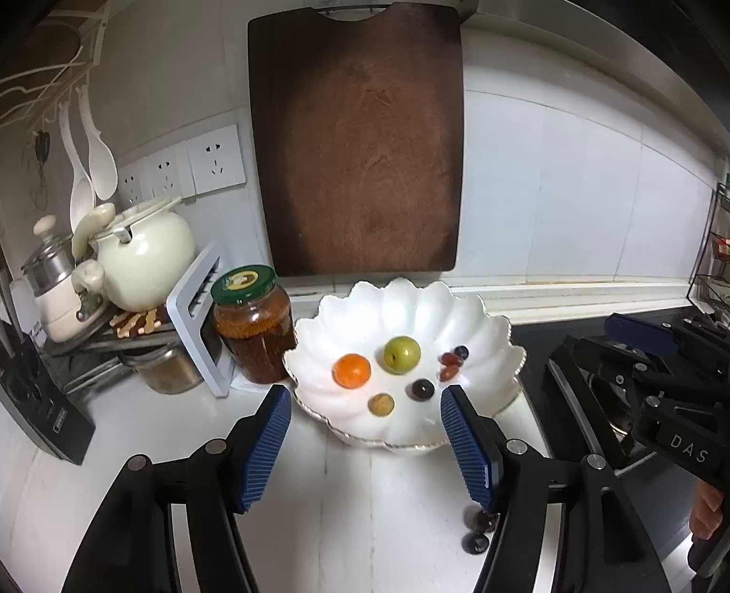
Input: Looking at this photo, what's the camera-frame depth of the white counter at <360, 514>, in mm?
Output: approx. 225 millimeters
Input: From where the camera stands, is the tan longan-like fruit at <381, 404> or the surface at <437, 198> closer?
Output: the tan longan-like fruit at <381, 404>
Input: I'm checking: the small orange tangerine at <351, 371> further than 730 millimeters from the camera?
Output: nope
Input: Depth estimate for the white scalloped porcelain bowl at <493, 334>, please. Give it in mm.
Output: approx. 365 millimeters
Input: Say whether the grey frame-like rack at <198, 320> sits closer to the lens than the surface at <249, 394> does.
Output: yep
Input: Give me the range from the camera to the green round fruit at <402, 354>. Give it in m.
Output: approx. 0.351 meters
